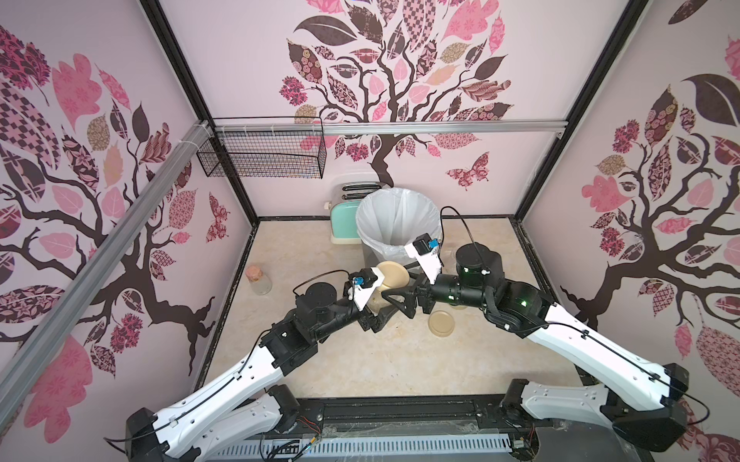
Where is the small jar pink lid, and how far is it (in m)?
(259, 281), 0.938 m
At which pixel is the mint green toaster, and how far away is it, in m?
(343, 210), 1.025 m
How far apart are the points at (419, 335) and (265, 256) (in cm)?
65.9
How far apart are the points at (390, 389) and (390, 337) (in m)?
0.15
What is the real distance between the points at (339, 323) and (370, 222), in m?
0.45
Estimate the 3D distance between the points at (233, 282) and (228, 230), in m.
0.20
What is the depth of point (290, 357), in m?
0.49
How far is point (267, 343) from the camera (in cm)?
50.3
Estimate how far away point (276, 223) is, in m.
1.25
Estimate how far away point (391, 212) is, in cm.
96.4
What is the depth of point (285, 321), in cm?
54.9
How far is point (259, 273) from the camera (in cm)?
92.6
